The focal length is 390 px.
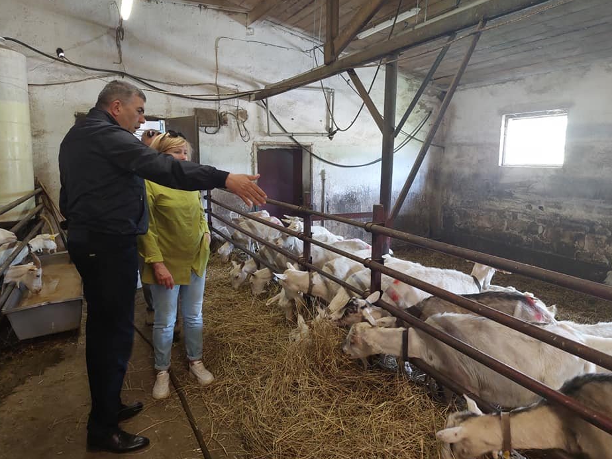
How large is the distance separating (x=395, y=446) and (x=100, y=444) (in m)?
1.54

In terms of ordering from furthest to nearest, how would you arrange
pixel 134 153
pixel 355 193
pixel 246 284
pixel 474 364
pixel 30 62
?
pixel 355 193
pixel 30 62
pixel 246 284
pixel 474 364
pixel 134 153

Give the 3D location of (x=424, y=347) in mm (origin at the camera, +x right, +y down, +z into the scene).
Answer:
(665, 659, 2185)

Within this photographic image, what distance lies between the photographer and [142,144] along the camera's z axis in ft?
5.71

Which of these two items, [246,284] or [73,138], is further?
[246,284]

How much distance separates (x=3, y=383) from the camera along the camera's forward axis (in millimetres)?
2792

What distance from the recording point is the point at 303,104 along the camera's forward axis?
24.6 feet

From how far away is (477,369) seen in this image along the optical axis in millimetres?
2073

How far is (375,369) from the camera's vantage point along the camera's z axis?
7.96 ft

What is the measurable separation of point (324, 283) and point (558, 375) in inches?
67.1

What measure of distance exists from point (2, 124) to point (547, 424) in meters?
6.08

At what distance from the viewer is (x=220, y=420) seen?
2.33 m

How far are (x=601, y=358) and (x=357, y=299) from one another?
1.39m

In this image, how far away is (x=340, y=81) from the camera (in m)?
7.76

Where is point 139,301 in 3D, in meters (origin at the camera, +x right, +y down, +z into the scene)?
(-1.87, 0.81, 4.41)

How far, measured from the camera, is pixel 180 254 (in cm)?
250

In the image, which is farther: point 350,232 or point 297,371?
point 350,232

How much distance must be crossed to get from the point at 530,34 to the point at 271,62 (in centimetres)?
416

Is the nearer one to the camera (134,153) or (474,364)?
(134,153)

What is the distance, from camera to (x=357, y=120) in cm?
801

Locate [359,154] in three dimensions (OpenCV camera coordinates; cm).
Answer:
(113, -156, 817)

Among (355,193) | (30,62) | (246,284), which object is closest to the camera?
(246,284)

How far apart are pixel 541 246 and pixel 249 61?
6041 mm
